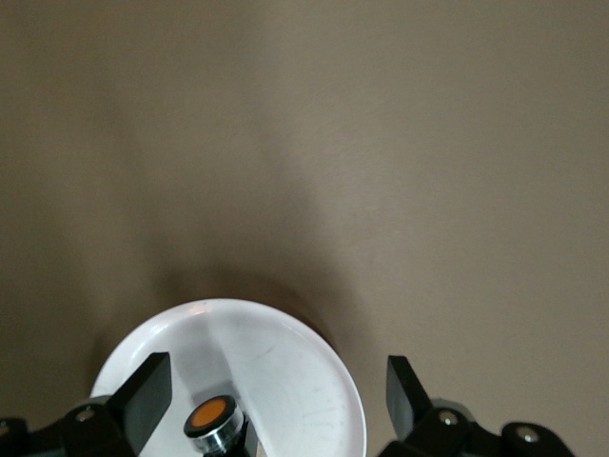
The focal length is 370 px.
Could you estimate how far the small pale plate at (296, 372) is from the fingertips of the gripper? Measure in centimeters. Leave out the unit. 9.6
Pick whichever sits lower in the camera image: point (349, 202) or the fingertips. the fingertips
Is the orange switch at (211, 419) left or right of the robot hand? left
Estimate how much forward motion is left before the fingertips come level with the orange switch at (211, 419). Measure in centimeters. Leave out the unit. 5.3
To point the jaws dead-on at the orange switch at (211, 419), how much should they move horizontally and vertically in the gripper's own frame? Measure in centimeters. 4.7 left / 6.2 down
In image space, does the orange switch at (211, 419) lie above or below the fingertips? below
